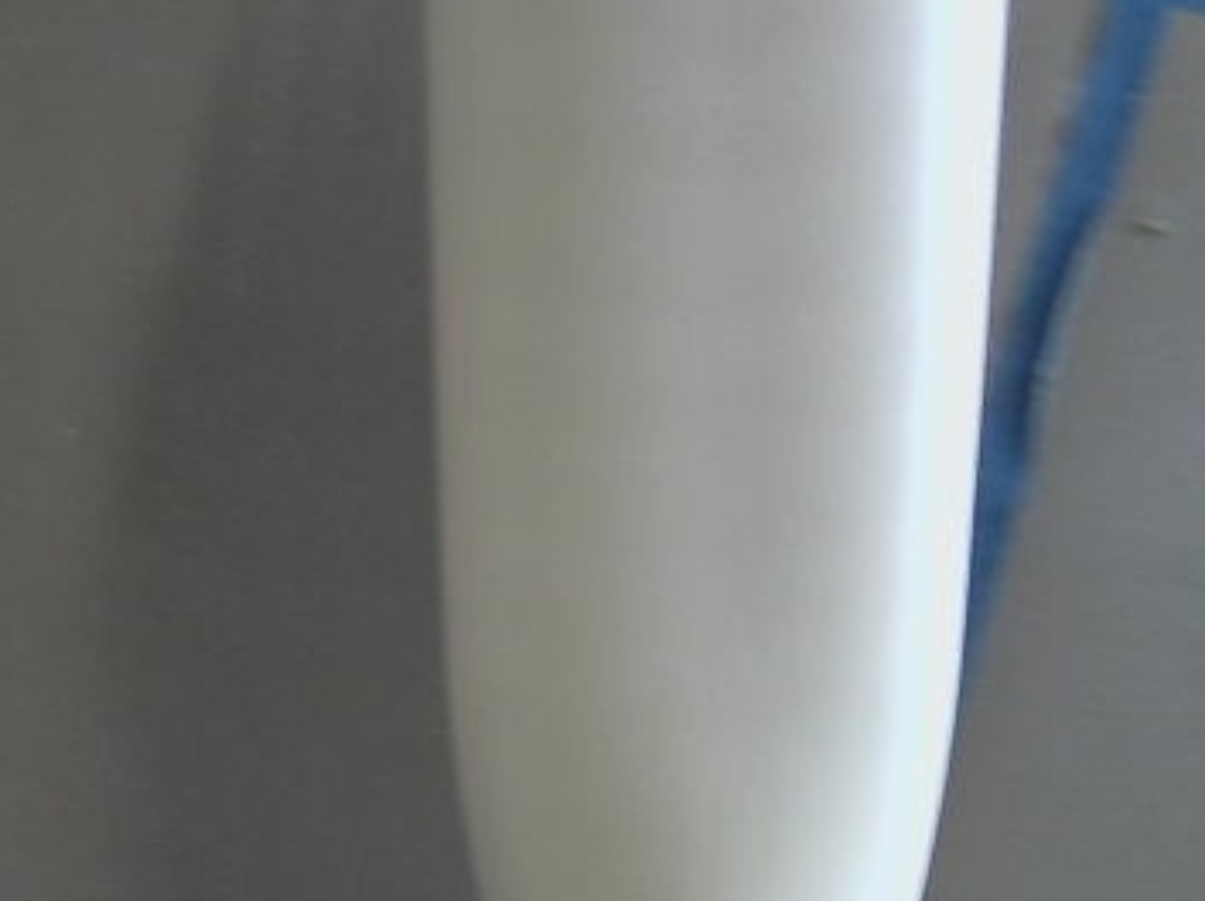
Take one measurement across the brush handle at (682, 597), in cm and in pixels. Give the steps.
Physical span: about 4.1 cm
Opposite edges: (445, 597), (960, 597)
Span in pixels = 960 - 445 = 515 px
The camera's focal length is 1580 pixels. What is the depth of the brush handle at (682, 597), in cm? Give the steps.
Distance = focal length * physical span / span in pixels = 1580 * 4.1 / 515 = 12.6 cm
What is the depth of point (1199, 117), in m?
0.227
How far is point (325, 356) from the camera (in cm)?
22.7
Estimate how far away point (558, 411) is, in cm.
11.8
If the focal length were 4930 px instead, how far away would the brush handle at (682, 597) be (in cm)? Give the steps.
Distance = focal length * physical span / span in pixels = 4930 * 4.1 / 515 = 39.2 cm
